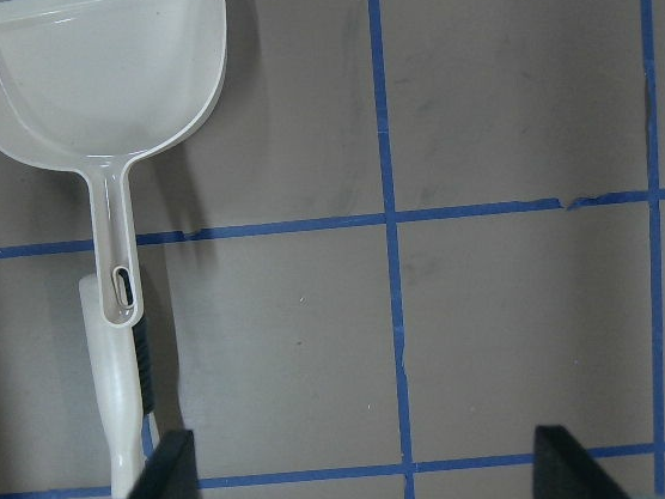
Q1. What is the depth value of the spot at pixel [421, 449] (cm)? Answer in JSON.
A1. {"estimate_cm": 53}

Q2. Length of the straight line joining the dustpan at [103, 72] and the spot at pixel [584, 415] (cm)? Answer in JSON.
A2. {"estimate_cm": 54}

